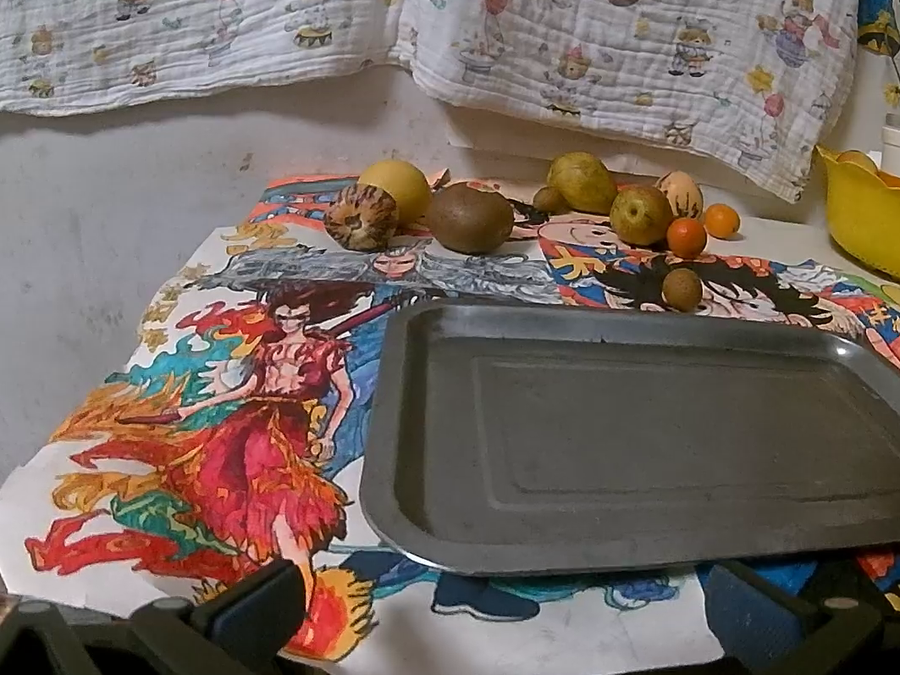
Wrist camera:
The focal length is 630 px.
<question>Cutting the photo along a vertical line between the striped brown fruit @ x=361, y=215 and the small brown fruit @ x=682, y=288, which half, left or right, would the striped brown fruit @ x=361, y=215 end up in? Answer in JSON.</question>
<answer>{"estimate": "left"}</answer>
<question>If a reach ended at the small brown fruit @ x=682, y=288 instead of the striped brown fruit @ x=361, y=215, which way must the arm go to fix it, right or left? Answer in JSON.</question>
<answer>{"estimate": "left"}</answer>
